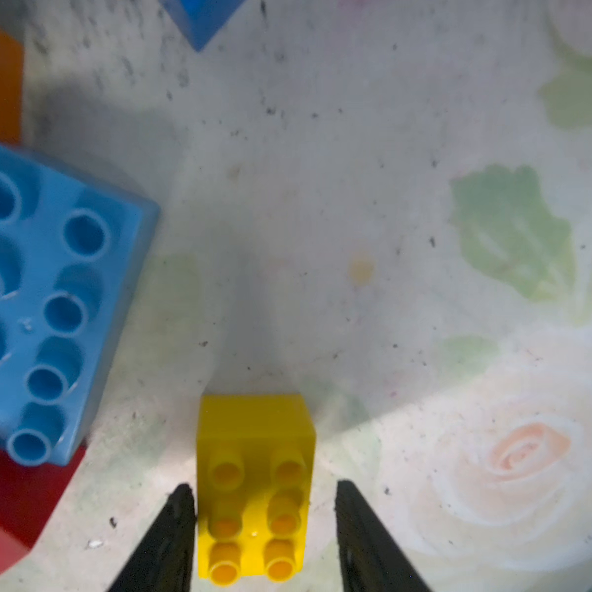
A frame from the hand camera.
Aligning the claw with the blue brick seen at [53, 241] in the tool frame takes 42 mm to the left and 68 mm up.
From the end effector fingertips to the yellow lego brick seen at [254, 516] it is 7 mm.
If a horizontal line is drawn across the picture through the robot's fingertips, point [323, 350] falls above it.
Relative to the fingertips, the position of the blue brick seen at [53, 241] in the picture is higher.
